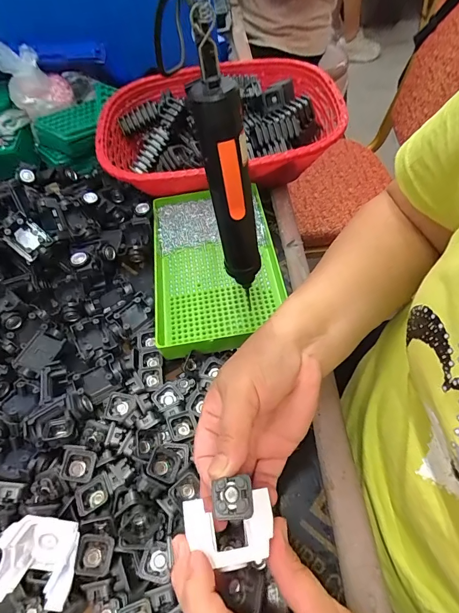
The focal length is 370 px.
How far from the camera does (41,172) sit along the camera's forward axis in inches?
23.06

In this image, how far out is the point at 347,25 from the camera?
6.640ft

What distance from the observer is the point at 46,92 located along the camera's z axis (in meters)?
0.637

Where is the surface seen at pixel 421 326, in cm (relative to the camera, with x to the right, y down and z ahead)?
(12.8, 1.3, 24.8)

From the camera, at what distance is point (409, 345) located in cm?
26.4

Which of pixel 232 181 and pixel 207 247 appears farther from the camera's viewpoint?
pixel 207 247

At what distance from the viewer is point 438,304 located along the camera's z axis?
0.236m

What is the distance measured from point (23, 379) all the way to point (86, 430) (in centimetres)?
10.6

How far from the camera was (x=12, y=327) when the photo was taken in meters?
0.427

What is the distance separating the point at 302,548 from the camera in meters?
0.309

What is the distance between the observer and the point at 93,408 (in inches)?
15.37

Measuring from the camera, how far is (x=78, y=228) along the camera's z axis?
0.487m

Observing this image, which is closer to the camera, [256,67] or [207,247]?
[207,247]

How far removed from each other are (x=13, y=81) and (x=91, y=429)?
1.880ft

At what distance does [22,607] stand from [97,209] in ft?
1.434

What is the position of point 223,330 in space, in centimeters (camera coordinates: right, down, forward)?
(-0.7, 2.7, 42.4)

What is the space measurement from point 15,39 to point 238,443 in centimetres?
71.4

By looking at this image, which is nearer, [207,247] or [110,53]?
[207,247]

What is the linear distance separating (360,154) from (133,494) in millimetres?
1042

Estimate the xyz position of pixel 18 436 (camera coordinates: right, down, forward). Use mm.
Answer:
(-206, 127, 363)

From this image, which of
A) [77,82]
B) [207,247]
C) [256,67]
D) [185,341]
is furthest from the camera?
[77,82]

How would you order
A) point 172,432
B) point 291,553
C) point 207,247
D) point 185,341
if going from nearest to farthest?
1. point 291,553
2. point 172,432
3. point 185,341
4. point 207,247

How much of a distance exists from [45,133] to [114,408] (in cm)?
47.2
